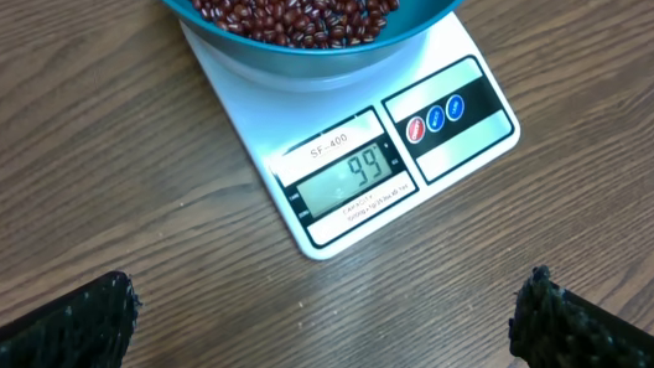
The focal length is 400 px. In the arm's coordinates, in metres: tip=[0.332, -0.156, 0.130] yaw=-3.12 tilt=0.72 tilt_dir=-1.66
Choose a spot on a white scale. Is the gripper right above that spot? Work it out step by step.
White scale: pixel (399, 159)
Spot straight below the gripper: (305, 276)
Gap right in the image ≈ 0.051 m
Gap up in the image ≈ 0.065 m
Image right, in the arm's axes = (cos(yaw), sin(yaw)) = (cos(-3.12), sin(-3.12)) = (-1.000, -0.022)
Image up, in the arm's axes = (-sin(yaw), cos(yaw)) = (0.022, -1.000)
Move = gap right × image right + gap up × image up = 0.051 × (-1.000, -0.022) + 0.065 × (0.022, -1.000) = (-0.050, -0.066) m
New position = tip + move = (0.332, -0.156) + (-0.050, -0.066) = (0.282, -0.222) m
Distance to move = √((-0.050)² + (-0.066)²) = 0.083 m
Lined up (within 0.02 m)? 0.083 ≥ 0.02, so no
